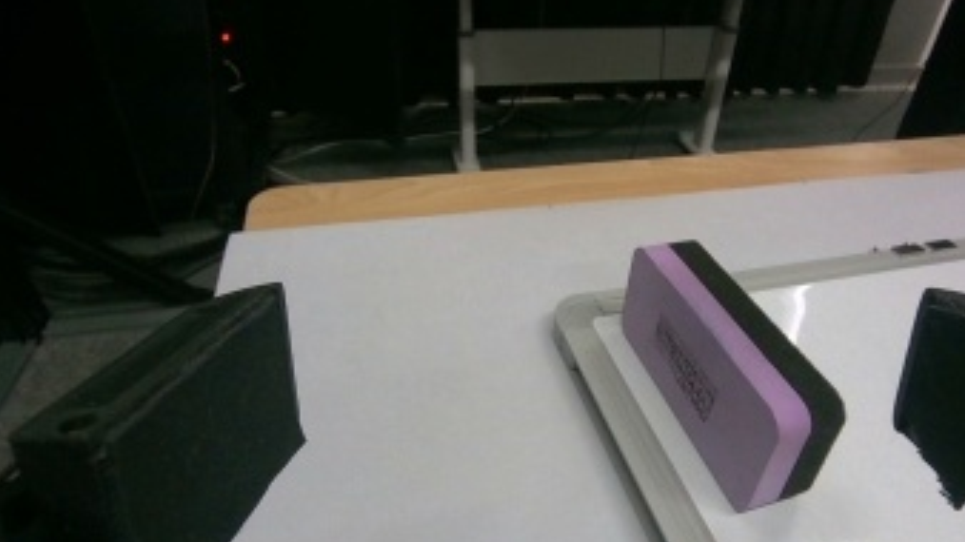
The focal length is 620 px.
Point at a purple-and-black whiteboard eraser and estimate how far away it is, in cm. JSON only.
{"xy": [729, 372], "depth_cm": 21.6}
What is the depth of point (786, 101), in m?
2.451
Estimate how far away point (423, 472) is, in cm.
24.1
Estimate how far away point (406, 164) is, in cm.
184.6
